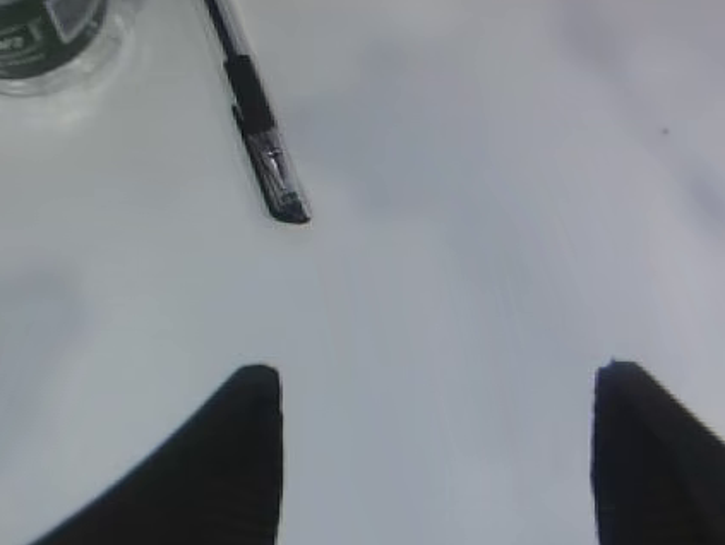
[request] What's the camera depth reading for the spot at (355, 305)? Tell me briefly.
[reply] 31.3 cm from the camera.
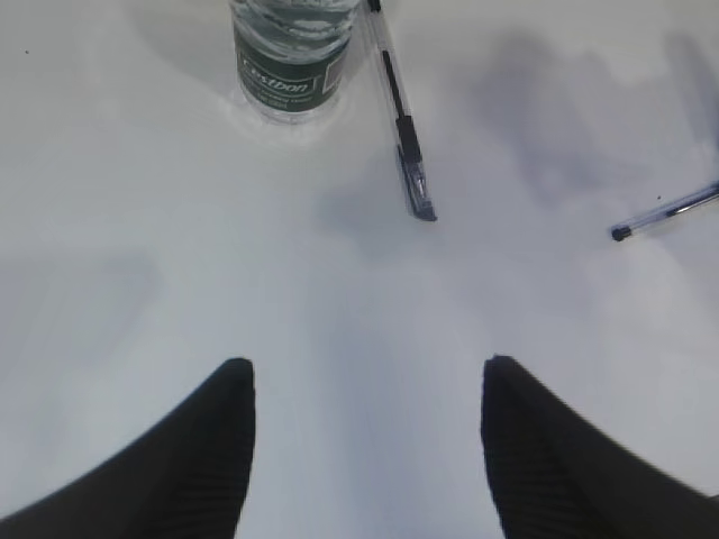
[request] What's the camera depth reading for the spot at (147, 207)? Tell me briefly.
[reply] 31.6 cm from the camera.
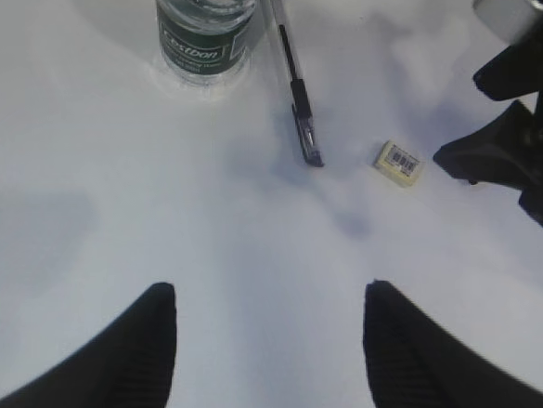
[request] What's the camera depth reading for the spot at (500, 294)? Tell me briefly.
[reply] 35.0 cm from the camera.
